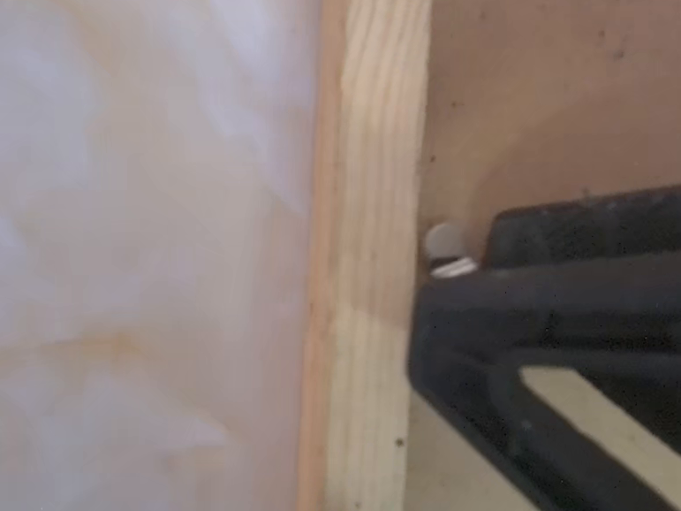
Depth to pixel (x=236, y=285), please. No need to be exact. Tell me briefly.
The depth at pixel (x=236, y=285) is 11 centimeters.
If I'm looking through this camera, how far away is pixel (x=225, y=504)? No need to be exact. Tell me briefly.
Pixel (x=225, y=504) has a depth from the camera of 11 centimeters.
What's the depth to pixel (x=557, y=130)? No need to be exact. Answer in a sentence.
In this image, the depth of pixel (x=557, y=130) is roughly 11 centimeters.
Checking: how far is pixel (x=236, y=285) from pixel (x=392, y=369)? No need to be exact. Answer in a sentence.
Measured point to point, pixel (x=236, y=285) and pixel (x=392, y=369) are 3 centimeters apart.
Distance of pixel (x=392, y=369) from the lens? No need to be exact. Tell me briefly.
The depth at pixel (x=392, y=369) is 10 centimeters.
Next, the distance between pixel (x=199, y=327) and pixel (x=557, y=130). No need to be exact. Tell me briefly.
The 3D distance between pixel (x=199, y=327) and pixel (x=557, y=130) comes to 7 centimeters.
